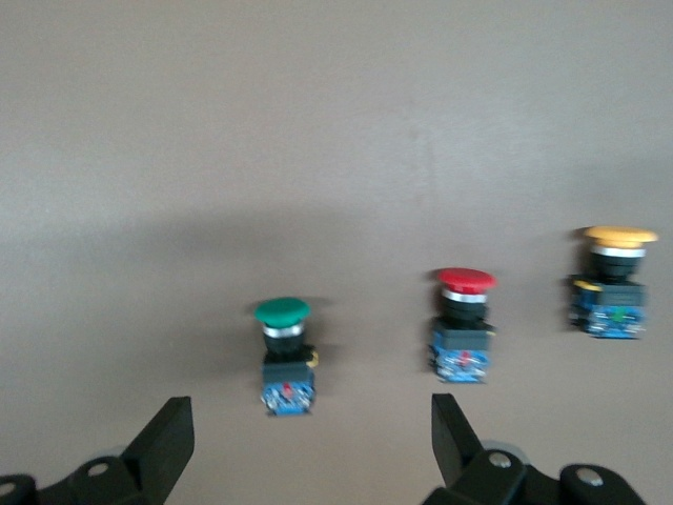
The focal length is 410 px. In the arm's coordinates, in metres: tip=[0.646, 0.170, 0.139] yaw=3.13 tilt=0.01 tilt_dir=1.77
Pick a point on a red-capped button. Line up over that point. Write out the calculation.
Red-capped button: pixel (466, 281)
Where the gripper would land: (322, 311)
Error right in the image ≈ 0.099 m
Error up in the image ≈ 0.027 m
Image right, in the arm's axes = (cos(yaw), sin(yaw)) = (cos(3.13), sin(3.13)) = (-1.000, 0.012)
Image up, in the arm's axes = (-sin(yaw), cos(yaw)) = (-0.012, -1.000)
Move = error right * image right + error up * image up = 0.099 * (-1.000, 0.012) + 0.027 * (-0.012, -1.000) = (-0.099, -0.026) m
New position = tip + move = (0.646, 0.170) + (-0.099, -0.026) = (0.547, 0.144) m
Length of the move = sqrt((-0.099)^2 + (-0.026)^2) = 0.102 m
Lined up to begin with (within 0.02 m)? 0.102 >= 0.02, so no
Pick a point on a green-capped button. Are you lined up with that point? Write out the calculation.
Green-capped button: pixel (281, 312)
Where the gripper would land: (322, 311)
Error right in the image ≈ -0.027 m
Error up in the image ≈ 0.007 m
Image right, in the arm's axes = (cos(yaw), sin(yaw)) = (cos(3.13), sin(3.13)) = (-1.000, 0.012)
Image up, in the arm's axes = (-sin(yaw), cos(yaw)) = (-0.012, -1.000)
Move = error right * image right + error up * image up = -0.027 * (-1.000, 0.012) + 0.007 * (-0.012, -1.000) = (0.027, -0.007) m
New position = tip + move = (0.646, 0.170) + (0.027, -0.007) = (0.673, 0.163) m
Length of the move = sqrt(0.027^2 + (-0.007)^2) = 0.028 m
Lined up (within 0.02 m)? 0.028 >= 0.02, so no
